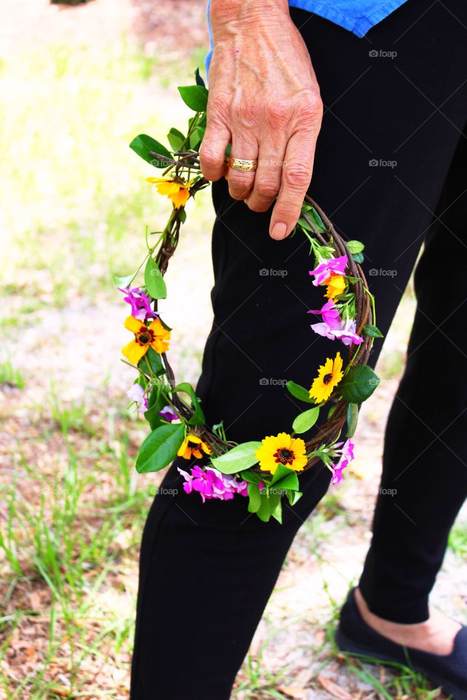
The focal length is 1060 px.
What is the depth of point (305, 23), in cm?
72.3
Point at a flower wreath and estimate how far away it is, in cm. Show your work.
Location: (184, 413)
Edges: (181, 87), (279, 518)
Span in pixels = √((279 - 181)² + (518 - 87)²) = 442 px
True span ≈ 32.0 cm
Depth = focal length · true span / span in pixels = 1060 · 32.0 / 442 = 76.7 cm
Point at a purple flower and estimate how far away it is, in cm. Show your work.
Location: (212, 484)
Edges: (180, 473), (246, 490)
Span in pixels = √((246 - 180)² + (490 - 473)²) = 68 px
True span ≈ 4.9 cm
Depth = focal length · true span / span in pixels = 1060 · 4.9 / 68 = 76.4 cm
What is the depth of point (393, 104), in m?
0.731
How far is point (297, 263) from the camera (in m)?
0.751
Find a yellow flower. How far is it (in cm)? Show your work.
Location: (281, 453)
Edges: (254, 454), (305, 451)
Span in pixels = √((305 - 254)² + (454 - 451)²) = 51 px
True span ≈ 3.6 cm
Depth = focal length · true span / span in pixels = 1060 · 3.6 / 51 = 74.8 cm
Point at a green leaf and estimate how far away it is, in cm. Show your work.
Location: (237, 458)
Edges: (216, 468), (260, 447)
Span in pixels = √((260 - 216)² + (468 - 447)²) = 49 px
True span ≈ 3.5 cm
Depth = focal length · true span / span in pixels = 1060 · 3.5 / 49 = 75.7 cm
